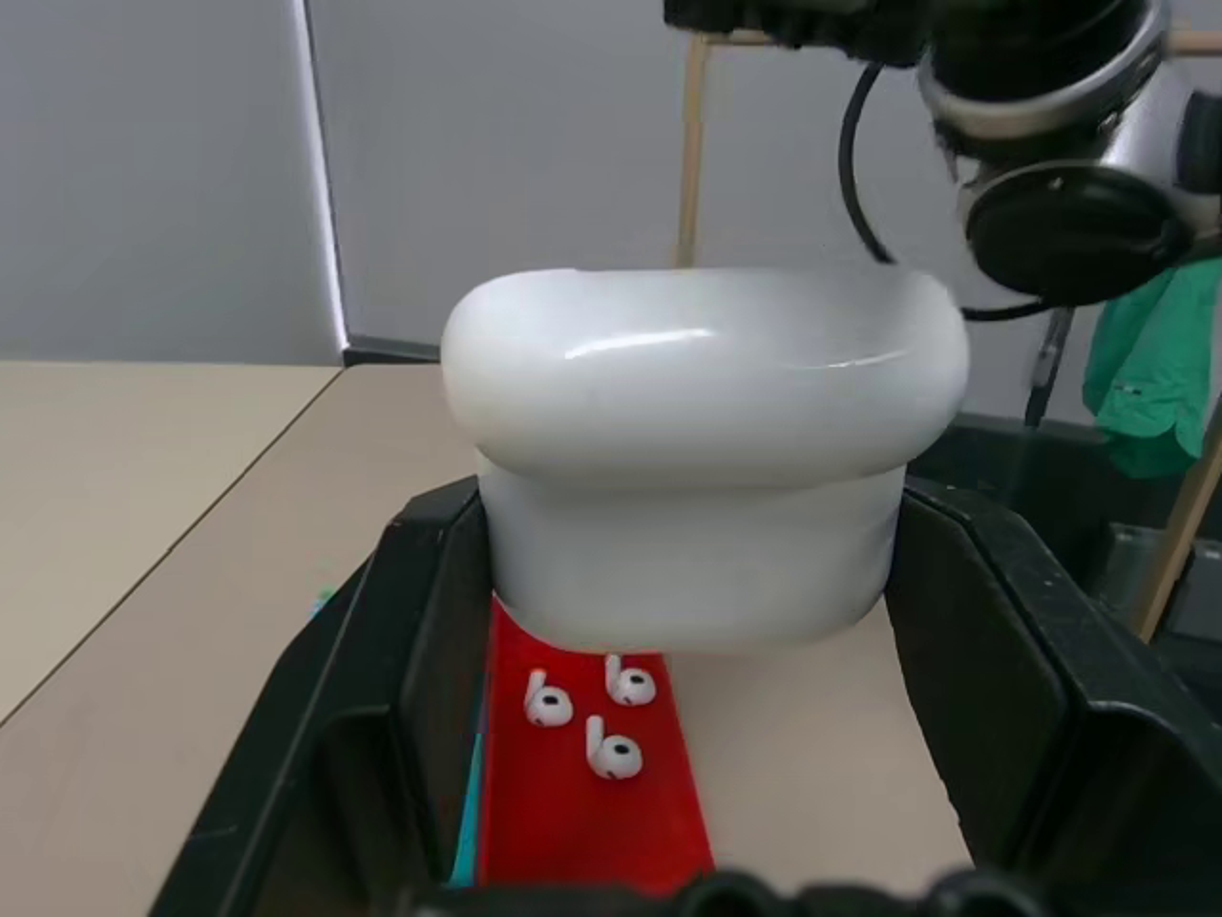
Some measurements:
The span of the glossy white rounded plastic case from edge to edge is forty-seven millimetres.
